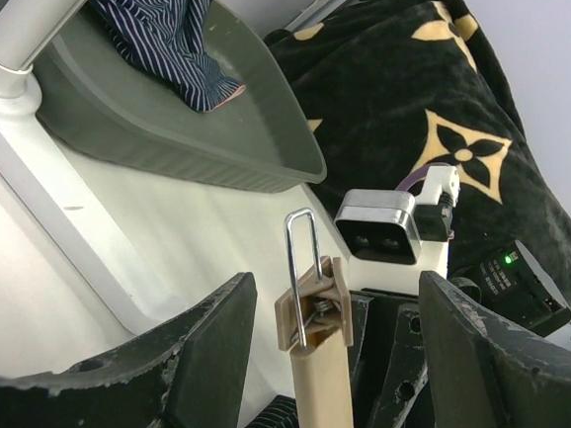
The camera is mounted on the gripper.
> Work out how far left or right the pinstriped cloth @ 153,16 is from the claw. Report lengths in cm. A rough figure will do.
left 18cm
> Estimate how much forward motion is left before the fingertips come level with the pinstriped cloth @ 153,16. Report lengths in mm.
334mm
